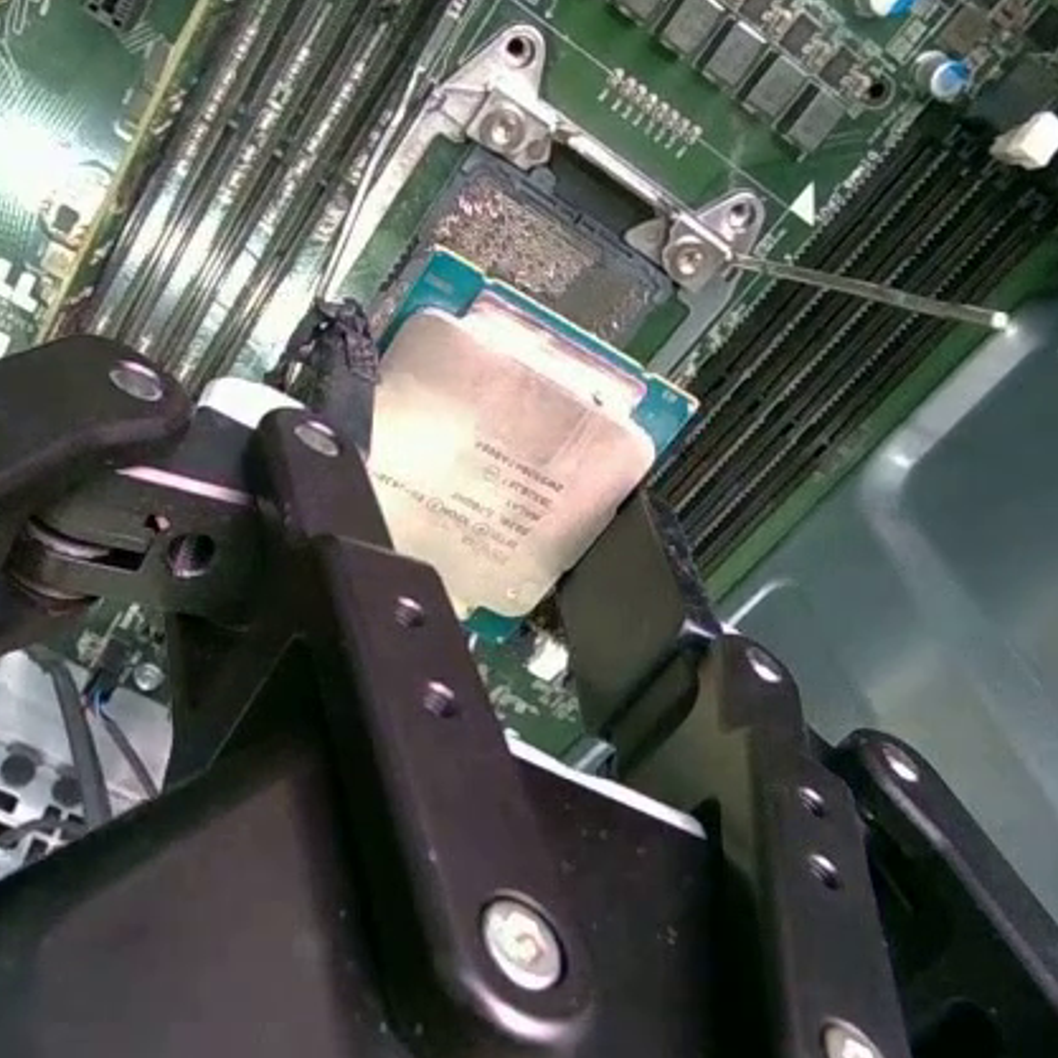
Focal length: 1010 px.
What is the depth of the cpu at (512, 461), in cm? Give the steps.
Real size ≈ 4.0 cm
Edges: (382, 379), (607, 521)
Size in the image = √((607 − 382)² + (521 − 379)²) = 266 px
Depth = focal length × real size ÷ size in the image = 1010 × 4.0 ÷ 266 = 15.2 cm
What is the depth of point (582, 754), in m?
0.28
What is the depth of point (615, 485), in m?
0.15
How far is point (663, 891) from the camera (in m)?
0.08
